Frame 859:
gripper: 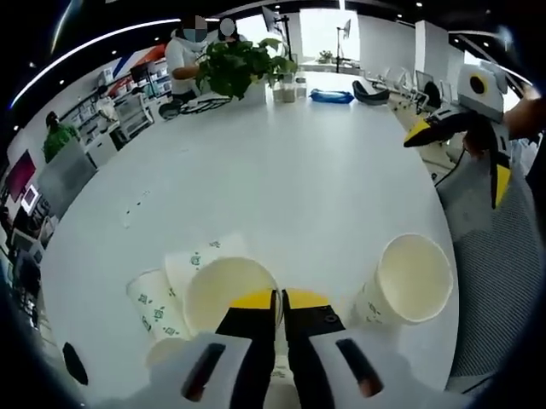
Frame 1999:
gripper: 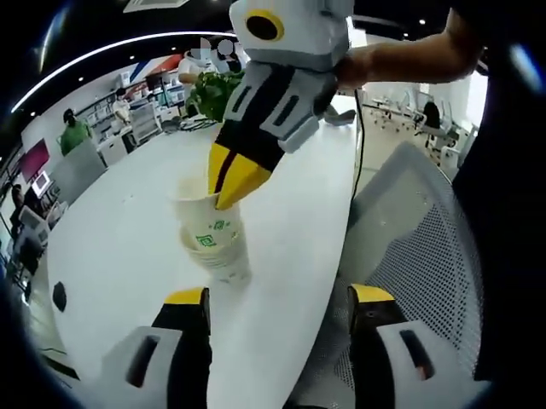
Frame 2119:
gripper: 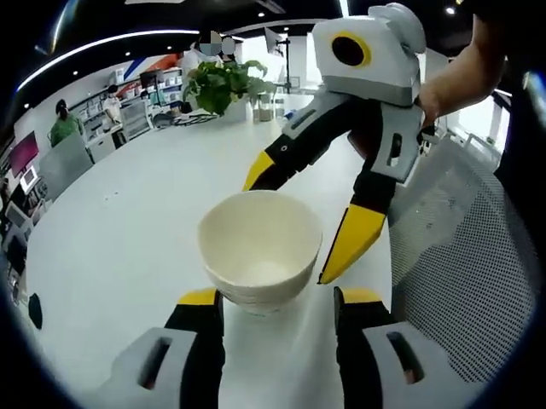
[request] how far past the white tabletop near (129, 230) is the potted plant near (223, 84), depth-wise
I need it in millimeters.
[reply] 297 mm
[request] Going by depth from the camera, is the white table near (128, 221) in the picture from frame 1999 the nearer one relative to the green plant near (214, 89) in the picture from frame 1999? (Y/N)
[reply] Y
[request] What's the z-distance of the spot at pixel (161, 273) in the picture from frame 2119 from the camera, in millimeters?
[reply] 190 mm
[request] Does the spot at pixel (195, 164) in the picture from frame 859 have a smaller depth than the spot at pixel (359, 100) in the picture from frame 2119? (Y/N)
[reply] N
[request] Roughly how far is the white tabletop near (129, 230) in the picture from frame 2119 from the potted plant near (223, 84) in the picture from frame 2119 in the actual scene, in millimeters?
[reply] 578 mm
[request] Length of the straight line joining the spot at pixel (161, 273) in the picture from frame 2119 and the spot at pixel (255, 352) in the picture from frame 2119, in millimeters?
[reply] 154 mm
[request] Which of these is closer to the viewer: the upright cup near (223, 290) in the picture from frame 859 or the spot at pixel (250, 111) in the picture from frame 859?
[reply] the upright cup near (223, 290) in the picture from frame 859
